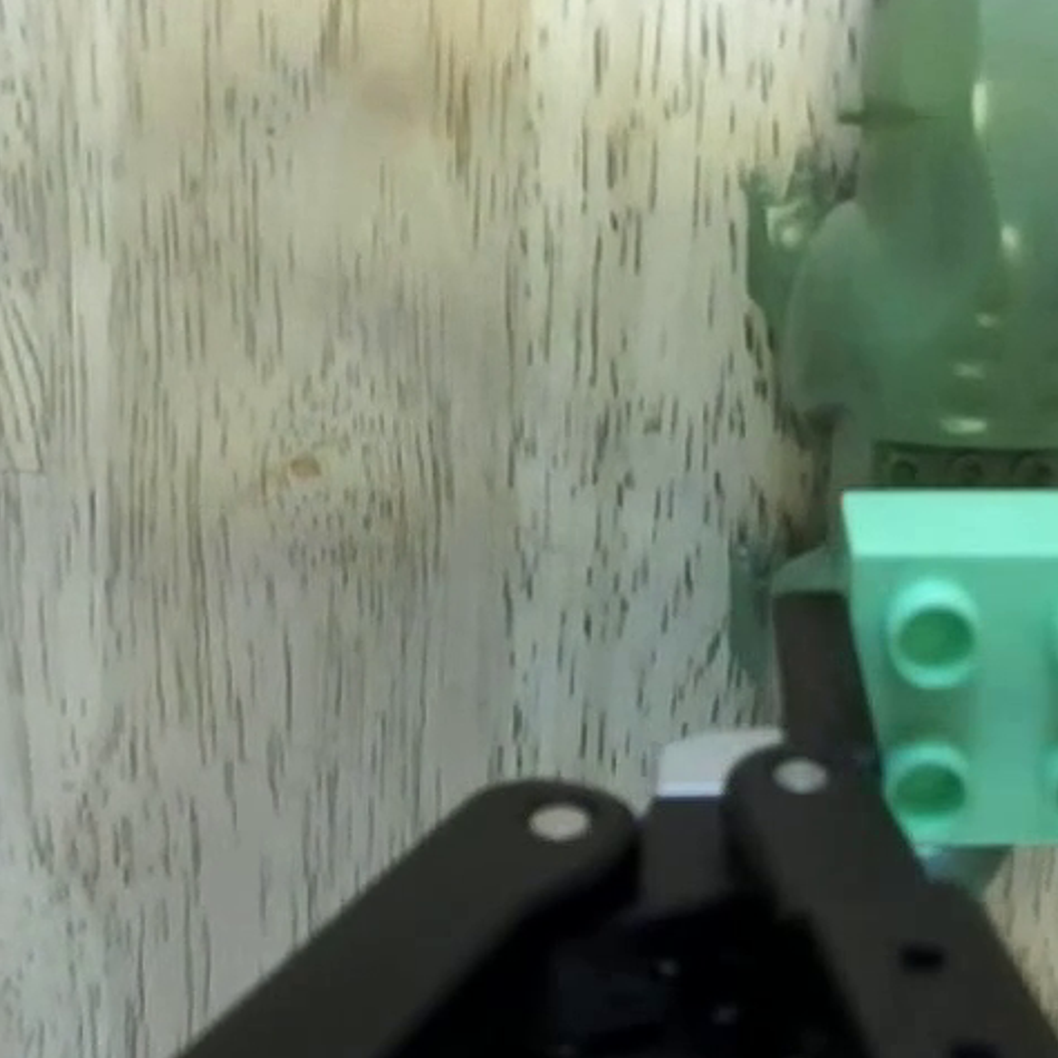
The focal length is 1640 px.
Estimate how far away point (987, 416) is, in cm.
18.6
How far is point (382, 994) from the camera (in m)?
0.100
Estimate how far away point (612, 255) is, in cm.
23.2
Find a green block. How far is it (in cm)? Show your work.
Pixel: (1014, 583)
Opposite edges: (1012, 492), (1012, 844)
Size in pixels = 844 − 492 = 352 px
Real size ≈ 3.6 cm
Distance from the camera = focal length × real size ÷ size in pixels = 1640 × 3.6 ÷ 352 = 16.8 cm
